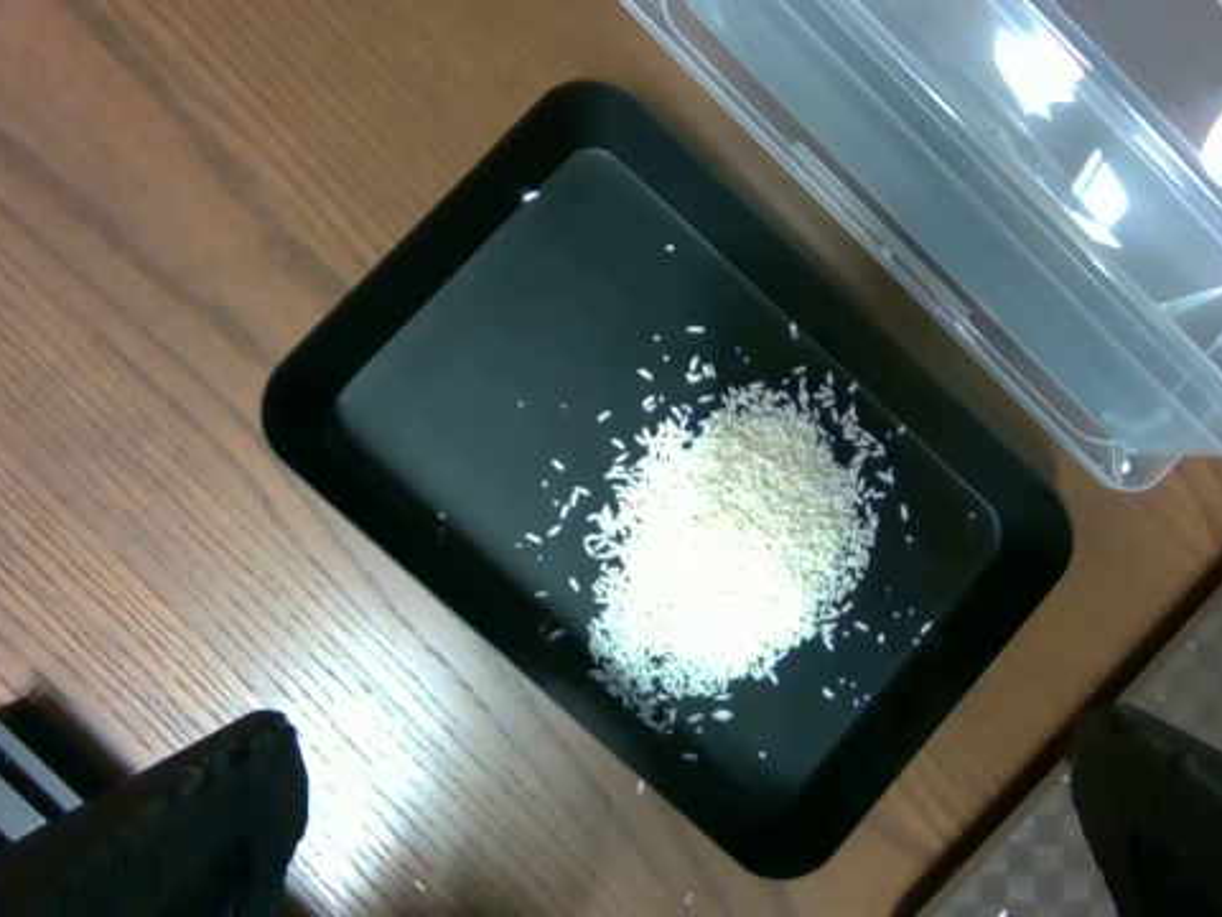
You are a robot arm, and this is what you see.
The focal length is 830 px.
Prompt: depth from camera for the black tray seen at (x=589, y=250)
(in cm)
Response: about 34.8 cm

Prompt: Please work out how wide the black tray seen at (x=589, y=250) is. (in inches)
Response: about 8.0 in

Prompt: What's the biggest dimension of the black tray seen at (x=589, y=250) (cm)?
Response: about 28.7 cm

